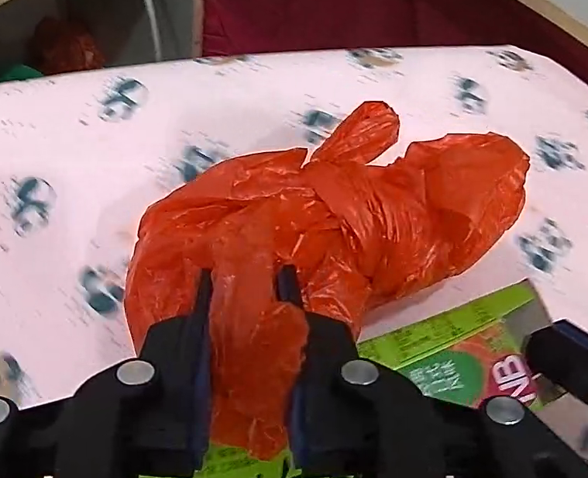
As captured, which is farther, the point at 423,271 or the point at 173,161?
the point at 173,161

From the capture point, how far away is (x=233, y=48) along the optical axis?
734mm

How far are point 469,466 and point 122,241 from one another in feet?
0.59

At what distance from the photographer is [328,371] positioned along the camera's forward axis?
0.09m

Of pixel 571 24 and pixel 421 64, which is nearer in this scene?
pixel 421 64

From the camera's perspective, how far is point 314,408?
7.8cm

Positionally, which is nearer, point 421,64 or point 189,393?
point 189,393

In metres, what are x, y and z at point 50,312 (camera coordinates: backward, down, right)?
(-0.187, 0.035, -0.104)

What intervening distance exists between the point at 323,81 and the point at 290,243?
180 millimetres

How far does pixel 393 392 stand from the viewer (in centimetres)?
7.8

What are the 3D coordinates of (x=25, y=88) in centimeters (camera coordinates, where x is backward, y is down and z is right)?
(-24.5, -8.7, -16.3)

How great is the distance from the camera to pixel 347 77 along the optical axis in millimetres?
283

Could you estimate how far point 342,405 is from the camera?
0.08m

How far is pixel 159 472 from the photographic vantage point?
71 mm

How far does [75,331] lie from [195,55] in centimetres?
55.5

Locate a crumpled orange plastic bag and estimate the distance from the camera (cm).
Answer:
(347, 212), 13.6 cm

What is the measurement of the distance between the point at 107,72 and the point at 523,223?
26.0 centimetres

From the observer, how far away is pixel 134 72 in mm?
261
